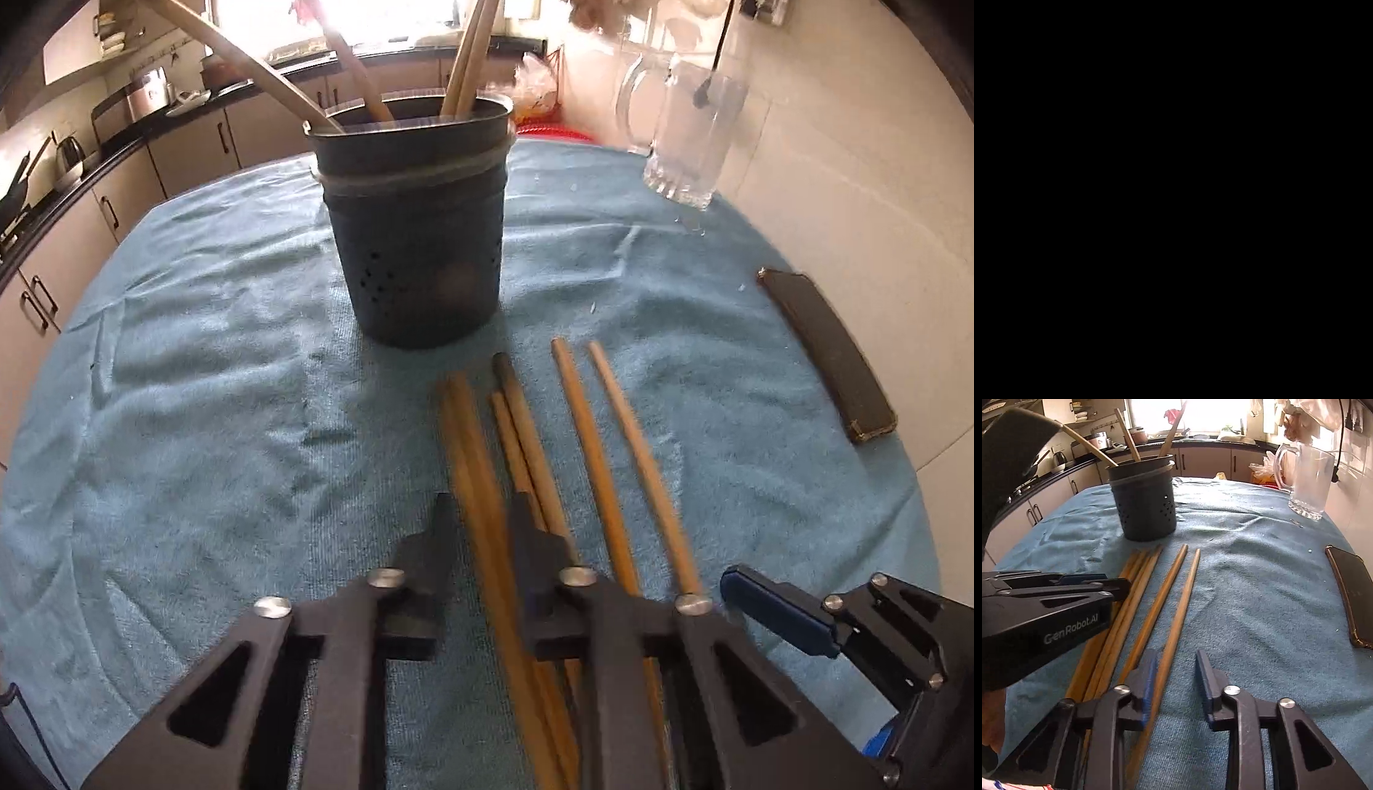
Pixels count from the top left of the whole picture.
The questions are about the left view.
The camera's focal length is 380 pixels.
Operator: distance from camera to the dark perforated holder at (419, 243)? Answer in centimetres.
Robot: 13.0 cm.
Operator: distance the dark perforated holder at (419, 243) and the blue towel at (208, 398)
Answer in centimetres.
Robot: 13.0 cm.
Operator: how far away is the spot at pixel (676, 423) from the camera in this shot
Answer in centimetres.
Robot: 16.2 cm.
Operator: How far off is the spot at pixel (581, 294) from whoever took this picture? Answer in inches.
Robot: 8.1 in.
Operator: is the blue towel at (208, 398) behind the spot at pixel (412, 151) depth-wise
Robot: Yes.
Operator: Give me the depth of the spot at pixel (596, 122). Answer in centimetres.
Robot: 74.5 cm.
